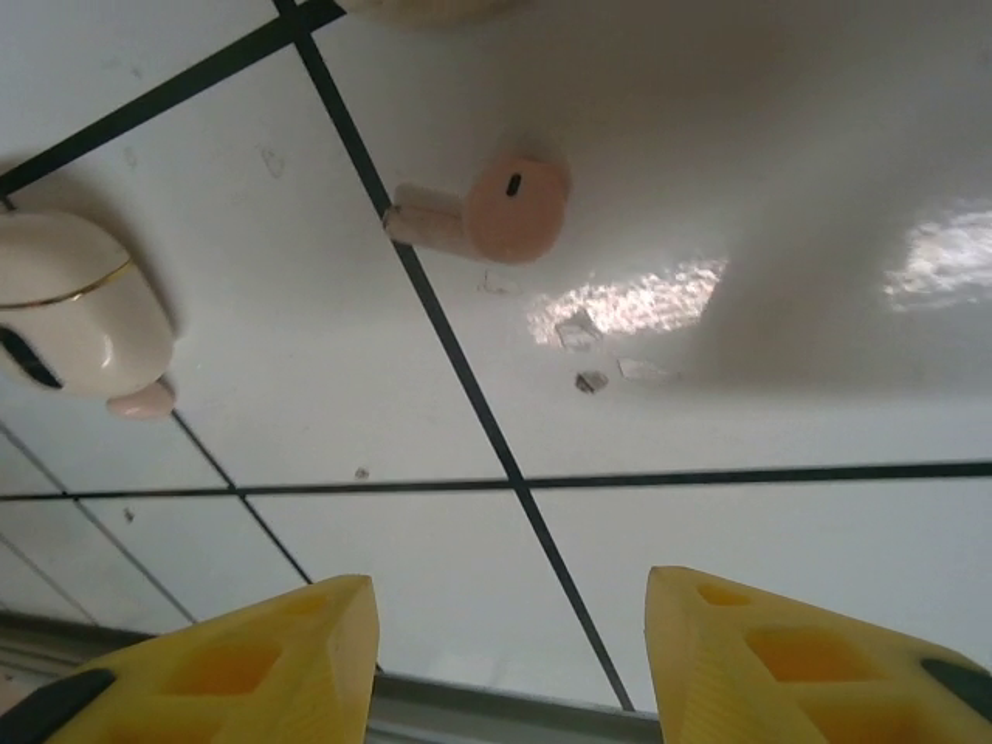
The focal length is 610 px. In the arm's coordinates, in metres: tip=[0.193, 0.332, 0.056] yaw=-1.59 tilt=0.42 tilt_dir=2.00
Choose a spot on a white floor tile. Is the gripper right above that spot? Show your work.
White floor tile: pixel (893, 557)
Going straight down, the gripper lands at: (585, 428)
Gap right in the image ≈ 0.062 m
Gap up in the image ≈ -0.017 m
Image right, in the arm's axes = (cos(yaw), sin(yaw)) = (cos(-1.59), sin(-1.59)) = (-0.019, -1.000)
Image up, in the arm's axes = (-sin(yaw), cos(yaw)) = (1.000, -0.019)
Move = gap right * image right + gap up * image up = 0.062 * (-0.019, -1.000) + (-0.017) * (1.000, -0.019) = (-0.018, -0.062) m
Goal = tip + move = (0.193, 0.332) + (-0.018, -0.062) = (0.175, 0.270) m
Length of the move = sqrt((-0.018)^2 + (-0.062)^2) = 0.065 m
Lined up (within 0.02 m)? 0.065 >= 0.02, so no
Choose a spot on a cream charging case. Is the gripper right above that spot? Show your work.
Cream charging case: pixel (84, 324)
Going straight down, the gripper lands at: (585, 428)
Gap right in the image ≈ -0.104 m
Gap up in the image ≈ 0.017 m
Image right, in the arm's axes = (cos(yaw), sin(yaw)) = (cos(-1.59), sin(-1.59)) = (-0.019, -1.000)
Image up, in the arm's axes = (-sin(yaw), cos(yaw)) = (1.000, -0.019)
Move = gap right * image right + gap up * image up = -0.104 * (-0.019, -1.000) + 0.017 * (1.000, -0.019) = (0.019, 0.104) m
Goal = tip + move = (0.193, 0.332) + (0.019, 0.104) = (0.212, 0.436) m
Length of the move = sqrt(0.019^2 + 0.104^2) = 0.106 m
Lined up (within 0.02 m)? 0.106 >= 0.02, so no
